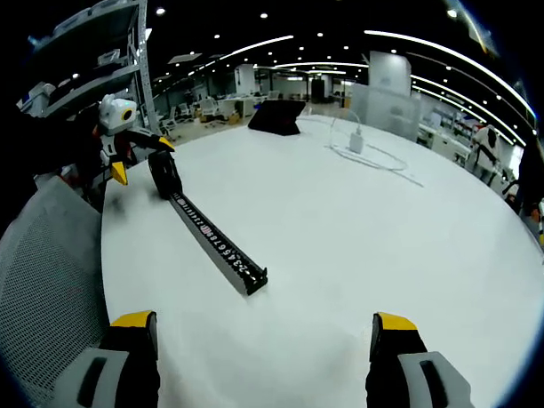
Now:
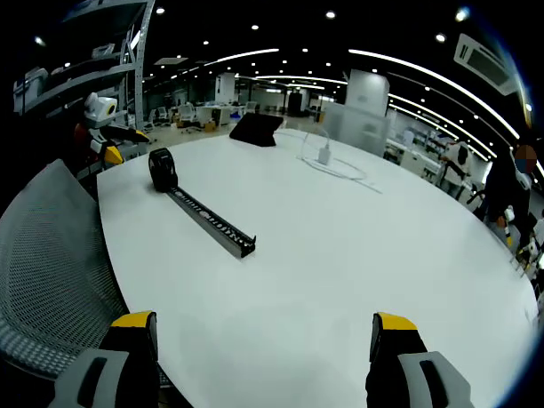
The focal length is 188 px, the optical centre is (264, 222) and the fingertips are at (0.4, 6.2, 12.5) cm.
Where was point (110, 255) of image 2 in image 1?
[103, 273]
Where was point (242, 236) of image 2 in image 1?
[249, 264]
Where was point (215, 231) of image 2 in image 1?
[217, 255]
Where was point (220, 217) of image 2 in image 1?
[223, 234]
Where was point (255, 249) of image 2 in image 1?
[266, 283]
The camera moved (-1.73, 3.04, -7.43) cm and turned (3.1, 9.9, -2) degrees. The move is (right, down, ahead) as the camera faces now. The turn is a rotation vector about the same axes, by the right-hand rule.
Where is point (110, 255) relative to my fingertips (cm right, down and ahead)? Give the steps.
Same point in image 1: (103, 273)
Lens distortion: too large to triangulate
Estimated depth ≈ 20.8 cm
Right of the camera ≈ -22.7 cm
Down from the camera ≈ 5.0 cm
From the fingertips = (right, down, depth) − fingertips = (-22.7, 5.0, 20.8) − (0.4, 6.2, 12.5) = (-23.1, -1.2, 8.3) cm
Between the fingers? no
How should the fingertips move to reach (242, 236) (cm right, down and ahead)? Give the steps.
Same point in image 1: (249, 264)
Lens distortion: small
Without the rotation = (249, 264) rotated by (-3.1, -9.9, 2) degrees = (213, 275)
Disparity in y = 275 − 236 = 39 px
Pixels from centre = 275 − 222 = 53 px
Depth = (focal length × move down − pixels from centre × move ahead) ÷ disparity = (188 × 3.04 − 53 × (-7.43)) ÷ 39 = (571.52 − (-393.79)) ÷ 39 = 965.31 ÷ 39 = 24.8 cm
Right of the camera = (x − centre x) × depth ÷ focal length = (242 − 264) × 24.8 ÷ 188 = -2.9 cm
Down from the camera = (y − centre y) × depth ÷ focal length = (236 − 222) × 24.8 ÷ 188 = 1.8 cm
From the fingertips = (right, down, depth) − fingertips = (-2.9, 1.8, 24.8) − (0.4, 6.2, 12.5) = (-3.3, -4.4, 12.3) cm
Between the fingers? no
